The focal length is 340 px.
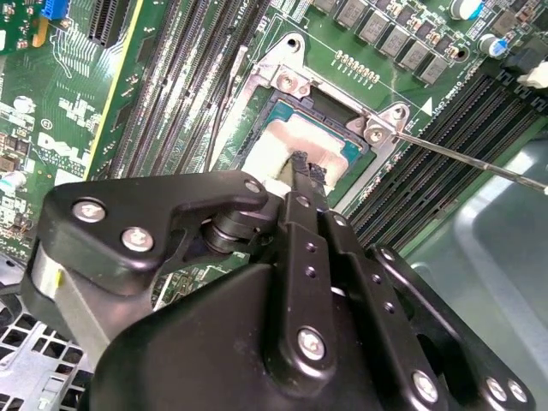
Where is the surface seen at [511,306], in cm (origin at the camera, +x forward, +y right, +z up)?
(13.7, 9.7, -4.2)

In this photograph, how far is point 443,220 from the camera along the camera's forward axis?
0.602 ft

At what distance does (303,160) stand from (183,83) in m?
0.061

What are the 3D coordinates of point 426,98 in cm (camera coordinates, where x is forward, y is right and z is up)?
(14.8, 6.8, 4.6)

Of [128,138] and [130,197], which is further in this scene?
[128,138]

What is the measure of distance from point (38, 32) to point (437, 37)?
15.4cm

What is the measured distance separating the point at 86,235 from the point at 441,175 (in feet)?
0.517

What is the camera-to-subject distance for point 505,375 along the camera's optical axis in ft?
0.280

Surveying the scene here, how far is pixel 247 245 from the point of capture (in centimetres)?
11.3

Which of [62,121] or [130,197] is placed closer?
[130,197]

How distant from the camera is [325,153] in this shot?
156 millimetres

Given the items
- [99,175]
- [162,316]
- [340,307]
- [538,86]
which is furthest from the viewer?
[99,175]

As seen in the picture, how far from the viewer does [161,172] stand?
0.553ft

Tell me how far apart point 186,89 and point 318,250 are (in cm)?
9.6

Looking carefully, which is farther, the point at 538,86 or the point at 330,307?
the point at 538,86

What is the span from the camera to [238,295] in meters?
0.073

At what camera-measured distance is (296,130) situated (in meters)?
0.150

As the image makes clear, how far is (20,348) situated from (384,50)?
0.938ft

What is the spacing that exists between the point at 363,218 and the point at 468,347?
0.324 feet

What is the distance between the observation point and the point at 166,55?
0.138 metres

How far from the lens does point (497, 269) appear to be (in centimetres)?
15.0

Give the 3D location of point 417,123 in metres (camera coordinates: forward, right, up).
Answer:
(0.155, 0.066, 0.037)

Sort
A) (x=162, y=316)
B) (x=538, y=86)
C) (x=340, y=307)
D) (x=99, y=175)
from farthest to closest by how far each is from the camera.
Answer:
(x=99, y=175) > (x=538, y=86) > (x=340, y=307) > (x=162, y=316)
